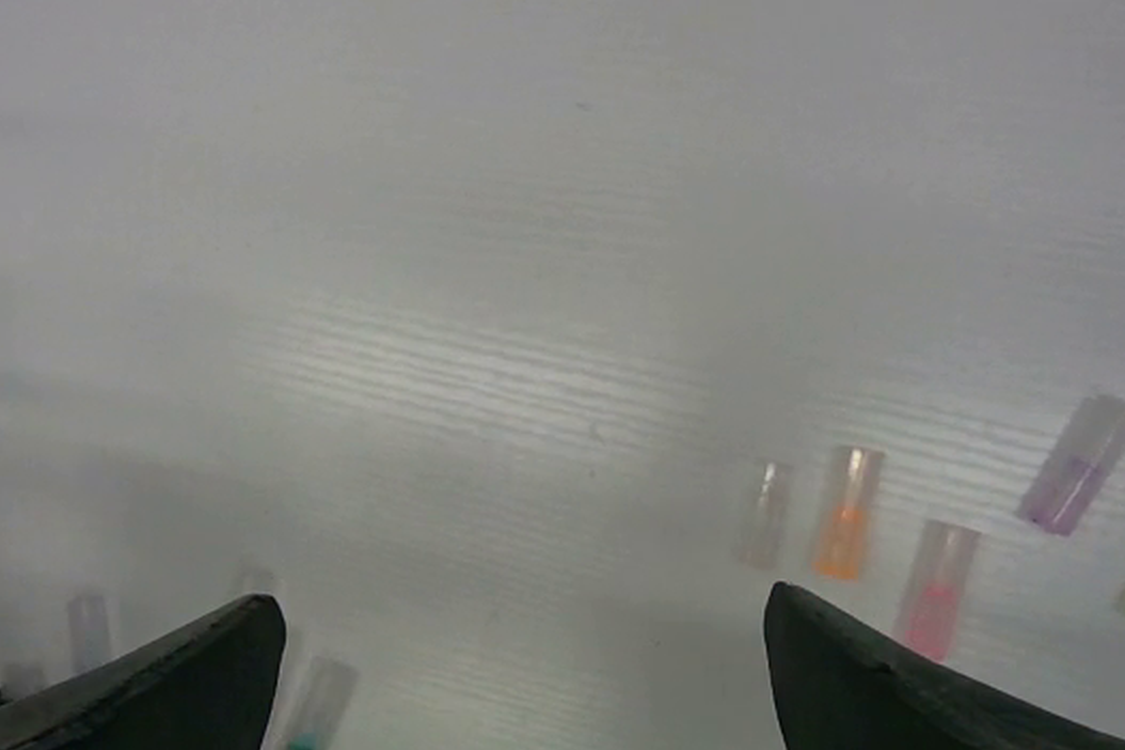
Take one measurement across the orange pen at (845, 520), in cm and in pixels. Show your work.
Real size ≈ 3.9 cm
Edges: (834, 578), (861, 448)
Size in the image = √((861 − 834)² + (578 − 448)²) = 133 px
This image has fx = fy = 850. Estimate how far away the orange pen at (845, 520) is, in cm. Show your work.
Distance = focal length × real size ÷ size in the image = 850 × 3.9 ÷ 133 = 24.9 cm
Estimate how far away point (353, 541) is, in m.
0.29
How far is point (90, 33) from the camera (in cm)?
31.0
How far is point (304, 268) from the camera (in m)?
0.29
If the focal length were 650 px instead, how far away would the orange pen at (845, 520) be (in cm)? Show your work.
Distance = focal length × real size ÷ size in the image = 650 × 3.9 ÷ 133 = 19.1 cm
